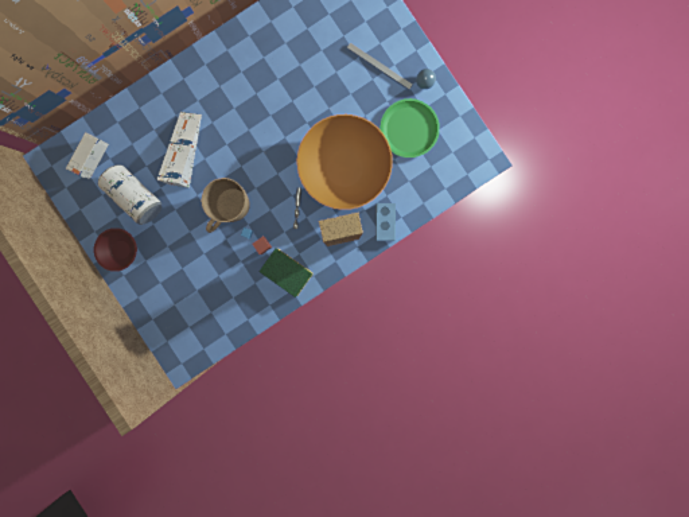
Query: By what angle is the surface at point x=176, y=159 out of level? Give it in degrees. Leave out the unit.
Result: 19
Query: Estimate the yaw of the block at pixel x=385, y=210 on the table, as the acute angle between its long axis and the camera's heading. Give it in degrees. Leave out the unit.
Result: 1
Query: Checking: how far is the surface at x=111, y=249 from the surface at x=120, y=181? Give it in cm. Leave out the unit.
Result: 15.9
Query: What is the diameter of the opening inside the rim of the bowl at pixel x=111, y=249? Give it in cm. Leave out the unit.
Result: 8.5
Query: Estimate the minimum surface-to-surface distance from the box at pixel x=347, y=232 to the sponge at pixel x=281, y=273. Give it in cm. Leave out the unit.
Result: 6.7
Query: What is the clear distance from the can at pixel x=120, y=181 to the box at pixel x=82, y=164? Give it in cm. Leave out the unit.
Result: 4.6
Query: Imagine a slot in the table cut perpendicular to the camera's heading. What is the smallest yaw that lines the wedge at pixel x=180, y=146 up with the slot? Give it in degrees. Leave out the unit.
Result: 81
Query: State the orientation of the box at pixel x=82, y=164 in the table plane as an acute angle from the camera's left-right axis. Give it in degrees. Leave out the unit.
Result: 62
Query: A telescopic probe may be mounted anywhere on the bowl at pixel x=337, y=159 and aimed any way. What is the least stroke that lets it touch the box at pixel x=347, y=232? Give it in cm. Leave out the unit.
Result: 2.4
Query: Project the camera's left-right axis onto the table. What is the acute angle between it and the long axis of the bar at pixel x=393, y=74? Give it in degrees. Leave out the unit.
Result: 34
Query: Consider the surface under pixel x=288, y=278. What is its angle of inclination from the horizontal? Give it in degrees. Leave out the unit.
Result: 0
